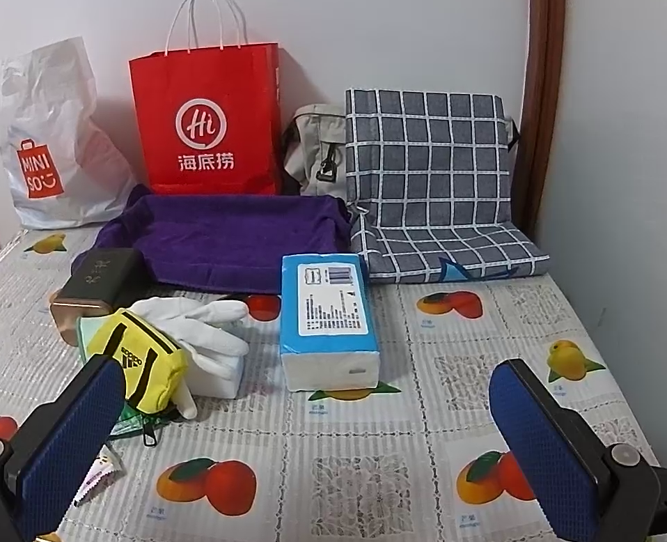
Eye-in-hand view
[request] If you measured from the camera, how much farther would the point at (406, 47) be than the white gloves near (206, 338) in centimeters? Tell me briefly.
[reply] By about 29.8 cm.
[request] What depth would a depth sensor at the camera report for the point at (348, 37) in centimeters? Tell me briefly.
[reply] 67.3 cm or so.
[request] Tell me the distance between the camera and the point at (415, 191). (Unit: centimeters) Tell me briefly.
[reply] 63.6 cm from the camera.
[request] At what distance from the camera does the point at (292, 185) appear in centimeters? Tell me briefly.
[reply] Approximately 74.4 cm.
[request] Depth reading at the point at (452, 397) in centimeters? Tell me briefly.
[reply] The depth is 39.7 cm.
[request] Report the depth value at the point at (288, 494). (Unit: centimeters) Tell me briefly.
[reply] Maybe 31.5 cm.
